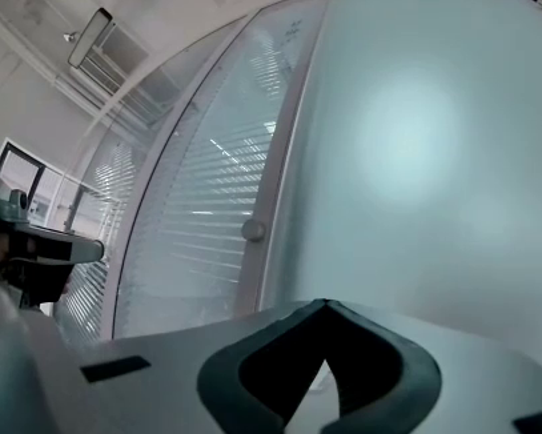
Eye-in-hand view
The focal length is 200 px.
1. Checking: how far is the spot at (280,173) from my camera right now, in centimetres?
29.8 cm
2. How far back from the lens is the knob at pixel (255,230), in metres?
0.279 m
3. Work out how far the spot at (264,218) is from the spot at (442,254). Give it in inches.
9.6 in
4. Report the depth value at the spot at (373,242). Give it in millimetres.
241 mm
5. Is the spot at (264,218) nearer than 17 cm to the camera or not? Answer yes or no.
No
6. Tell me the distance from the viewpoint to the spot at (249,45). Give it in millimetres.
607 mm
